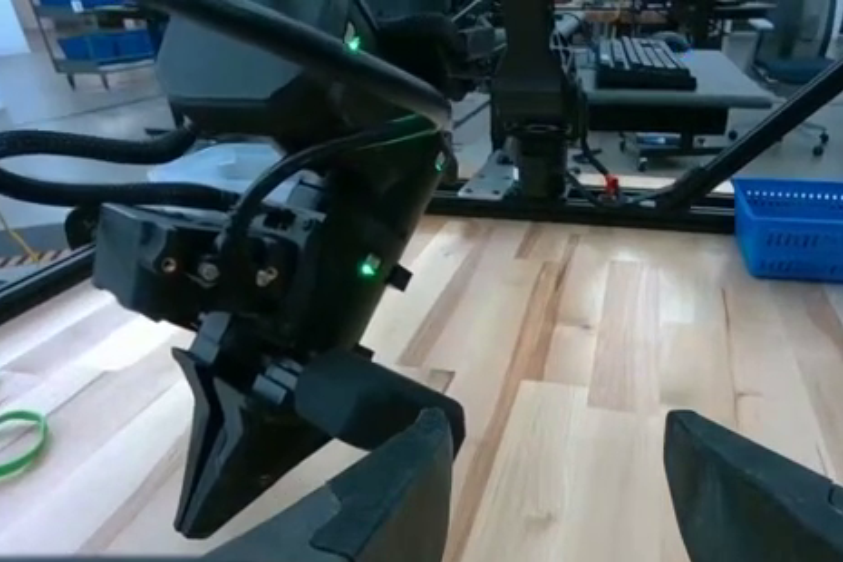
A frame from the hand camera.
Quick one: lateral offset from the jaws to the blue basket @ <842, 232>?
Best guess: 25.2 cm to the right.
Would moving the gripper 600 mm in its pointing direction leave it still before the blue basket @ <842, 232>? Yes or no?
no
